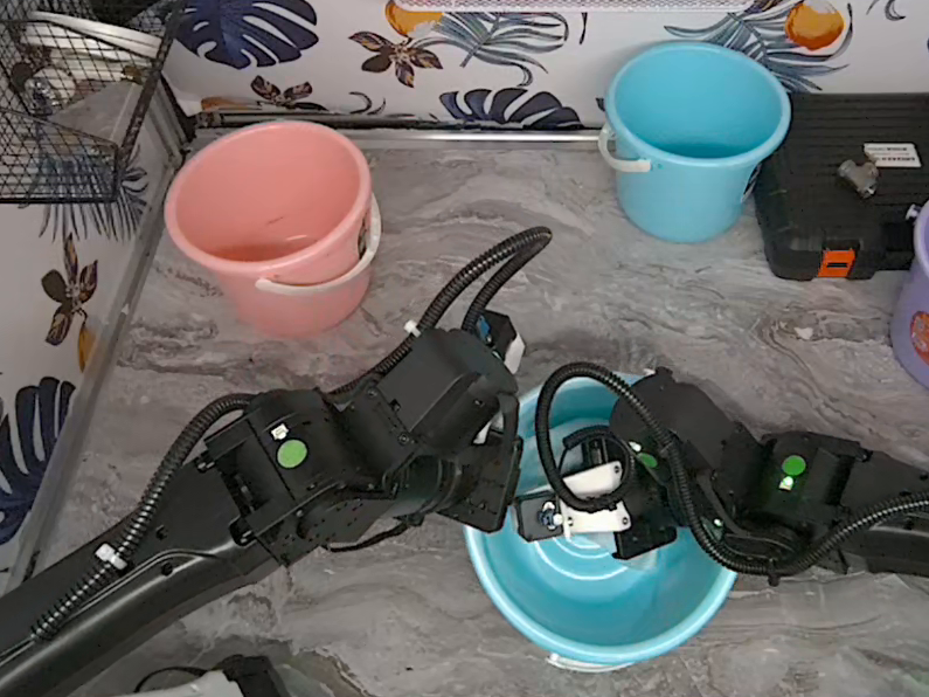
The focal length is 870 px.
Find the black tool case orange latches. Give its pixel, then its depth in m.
(838, 193), 1.082 m
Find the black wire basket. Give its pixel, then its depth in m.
(40, 74), 0.846 m
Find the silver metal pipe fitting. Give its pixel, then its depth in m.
(864, 177), 1.077 m
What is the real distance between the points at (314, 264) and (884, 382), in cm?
64.8
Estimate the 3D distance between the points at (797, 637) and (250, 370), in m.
0.649
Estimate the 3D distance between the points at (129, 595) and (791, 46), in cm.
99.7
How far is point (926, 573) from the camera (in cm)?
51.8
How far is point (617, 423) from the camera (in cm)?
60.9
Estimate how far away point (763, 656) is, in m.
0.816
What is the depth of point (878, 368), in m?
1.014
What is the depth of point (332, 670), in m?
0.813
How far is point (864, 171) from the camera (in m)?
1.077
